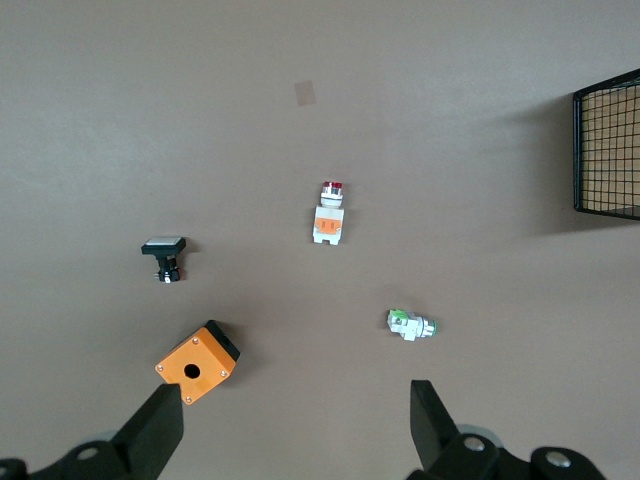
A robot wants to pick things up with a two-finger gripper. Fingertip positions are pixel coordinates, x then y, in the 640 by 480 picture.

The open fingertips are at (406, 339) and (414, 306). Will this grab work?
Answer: Yes

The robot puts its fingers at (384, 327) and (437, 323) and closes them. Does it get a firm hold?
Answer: Yes

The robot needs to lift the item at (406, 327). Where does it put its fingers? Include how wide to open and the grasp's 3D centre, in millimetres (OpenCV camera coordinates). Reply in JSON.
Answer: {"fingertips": [[382, 314], [437, 332]], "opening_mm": 83, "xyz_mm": [124, 113, 553]}

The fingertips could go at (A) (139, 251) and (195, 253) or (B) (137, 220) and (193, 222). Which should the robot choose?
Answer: A

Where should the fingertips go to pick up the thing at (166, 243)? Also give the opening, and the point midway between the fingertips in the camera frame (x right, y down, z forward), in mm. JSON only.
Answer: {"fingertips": [[140, 258], [196, 251]], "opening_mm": 82, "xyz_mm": [-218, 15, 546]}

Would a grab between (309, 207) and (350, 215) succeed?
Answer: Yes

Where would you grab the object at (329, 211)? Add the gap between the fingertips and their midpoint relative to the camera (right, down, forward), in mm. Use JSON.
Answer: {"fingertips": [[309, 209], [350, 214]], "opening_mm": 57, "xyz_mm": [9, -44, 530]}

